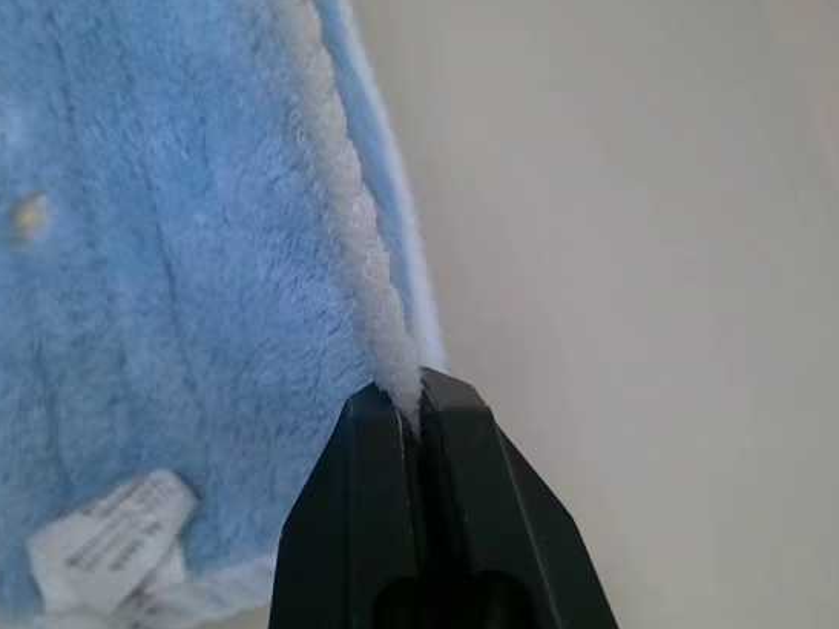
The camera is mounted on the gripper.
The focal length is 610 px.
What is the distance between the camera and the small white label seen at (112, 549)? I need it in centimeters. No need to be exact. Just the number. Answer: 11
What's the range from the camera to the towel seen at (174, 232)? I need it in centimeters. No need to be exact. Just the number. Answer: 12
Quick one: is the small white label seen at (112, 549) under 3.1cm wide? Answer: yes
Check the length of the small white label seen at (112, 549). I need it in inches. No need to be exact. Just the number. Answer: 1
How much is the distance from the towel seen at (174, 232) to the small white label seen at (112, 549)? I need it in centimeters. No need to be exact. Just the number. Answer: 6
